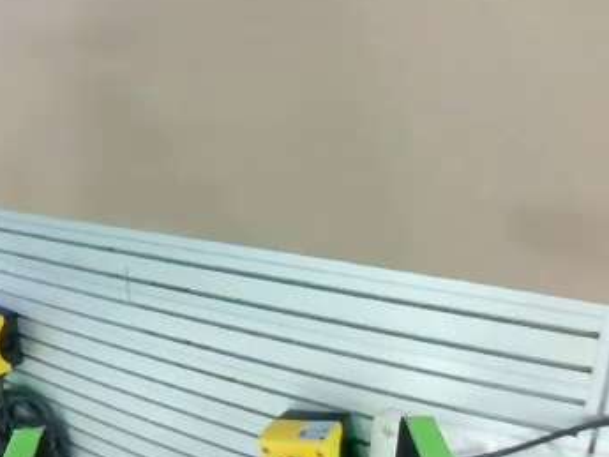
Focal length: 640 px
Q1. does the spot at <461, 223> exceed 30 in in distance from the camera
A: Yes
B: No
A1. B

Q2. What's the as-the-crow-flies distance from the spot at <493, 66> to the spot at <323, 251>?
A: 11.9 in
B: 6.0 in
C: 3.0 in
A2. B

Q3. how far is the spot at <90, 350> from the spot at <461, 223> in real life
A: 21.3 in
B: 41.2 in
A3. A

Q4. Which of these is closer to the viewer: the spot at <90, 350> or the spot at <225, 210>?
A: the spot at <225, 210>
B: the spot at <90, 350>
A4. A

Q5. Need depth of the spot at <193, 131> from the camera.
A: 35.4 in
B: 16.4 in
A5. B

Q6. How far into the scene is the spot at <62, 369>, counting from the camera?
A: 13.6 in
B: 20.4 in
C: 30.7 in
D: 9.1 in
A6. C

Q7. closer one? the spot at <323, 251> / the spot at <493, 66>
A: the spot at <323, 251>
B: the spot at <493, 66>
A7. B

